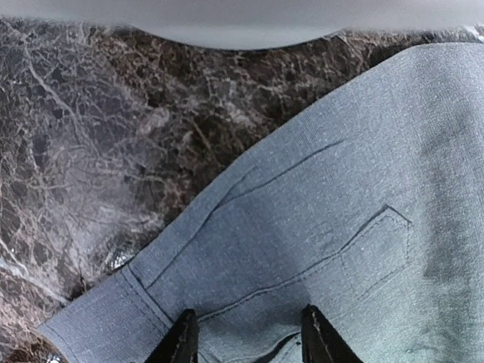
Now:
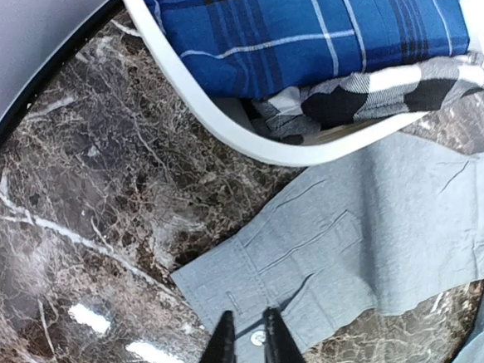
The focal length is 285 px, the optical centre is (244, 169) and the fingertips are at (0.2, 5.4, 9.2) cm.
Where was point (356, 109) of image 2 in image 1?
out of view
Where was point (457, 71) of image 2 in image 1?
out of view
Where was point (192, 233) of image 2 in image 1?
[137, 235]
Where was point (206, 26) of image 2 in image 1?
out of view
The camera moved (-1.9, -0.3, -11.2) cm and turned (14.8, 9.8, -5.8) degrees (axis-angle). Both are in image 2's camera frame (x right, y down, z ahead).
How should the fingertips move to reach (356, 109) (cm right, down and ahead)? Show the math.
Match in image 1: out of view, so can't triangulate
Depth by eye ≈ 14.2 cm
Right of the camera ≈ 6.0 cm
Down from the camera ≈ -3.2 cm
Offset = (right, down, depth) - fingertips = (6.0, -3.2, 14.2) - (0.2, 5.4, 9.2) = (5.8, -8.6, 5.0) cm
Is that point where the fingertips would close? no
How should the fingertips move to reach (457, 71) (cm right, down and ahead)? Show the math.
Match in image 1: out of view, so can't triangulate
Depth by eye ≈ 13.7 cm
Right of the camera ≈ 13.4 cm
Down from the camera ≈ -6.1 cm
Offset = (right, down, depth) - fingertips = (13.4, -6.1, 13.7) - (0.2, 5.4, 9.2) = (13.2, -11.5, 4.5) cm
Is that point where the fingertips would close? no
